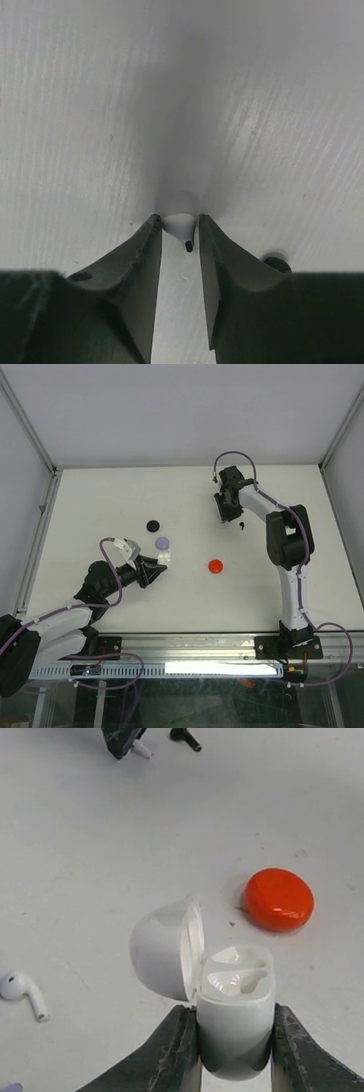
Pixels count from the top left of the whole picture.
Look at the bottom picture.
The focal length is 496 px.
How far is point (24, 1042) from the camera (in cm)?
25.3
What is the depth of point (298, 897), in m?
0.341
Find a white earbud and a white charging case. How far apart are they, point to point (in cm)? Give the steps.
White earbud: pixel (23, 990), depth: about 26.4 cm
White charging case: pixel (240, 1004), depth: about 12.0 cm
Gap in the image plane: about 11.5 cm
Depth gap = 26.4 - 12.0 = 14.4 cm
Distance = sqrt(gap in the image plane^2 + depth gap^2) = sqrt(11.5^2 + 14.4^2) = 18.4 cm
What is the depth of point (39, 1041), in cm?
25.5
